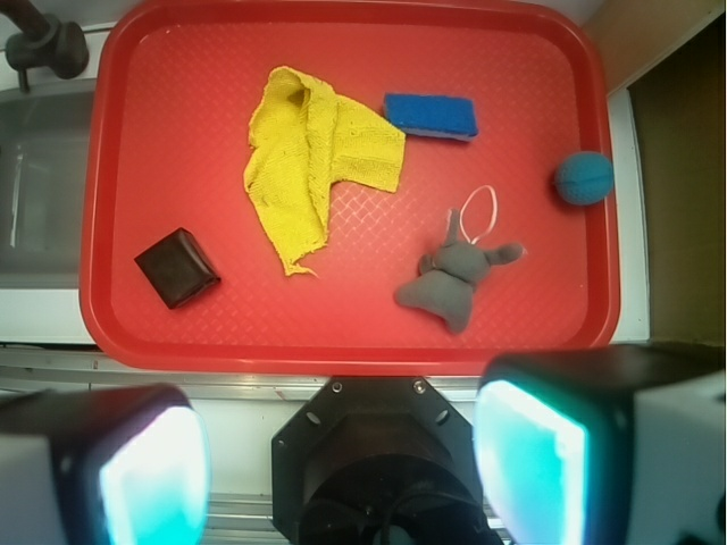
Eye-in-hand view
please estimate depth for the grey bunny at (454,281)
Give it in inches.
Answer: 10.3 inches
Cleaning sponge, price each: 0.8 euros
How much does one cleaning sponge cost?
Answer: One cleaning sponge costs 0.8 euros.
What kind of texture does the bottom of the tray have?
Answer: It has a fine, raised crisscross pattern.
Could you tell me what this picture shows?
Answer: A robot gripper's view looks down on a red tray holding a yellow cloth, a blue sponge, a blue ball, a small dark block and a grey stuffed toy.
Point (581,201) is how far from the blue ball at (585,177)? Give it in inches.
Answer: 0.7 inches
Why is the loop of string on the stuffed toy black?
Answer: The loop isn't black; it's a pale pinkish white.
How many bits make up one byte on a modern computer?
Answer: Eight bits
